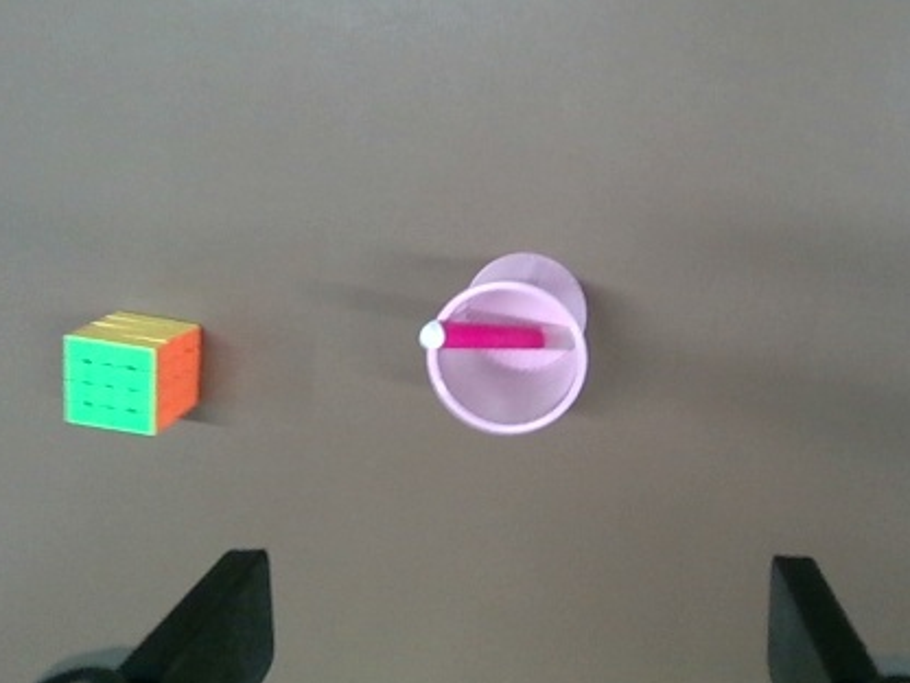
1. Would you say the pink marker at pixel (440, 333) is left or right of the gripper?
Left
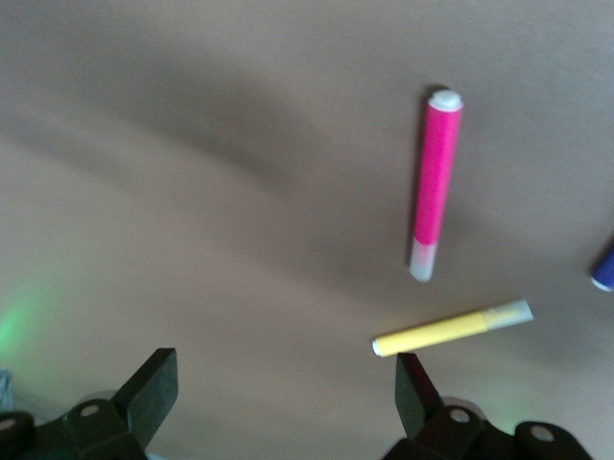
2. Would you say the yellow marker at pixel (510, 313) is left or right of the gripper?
Right
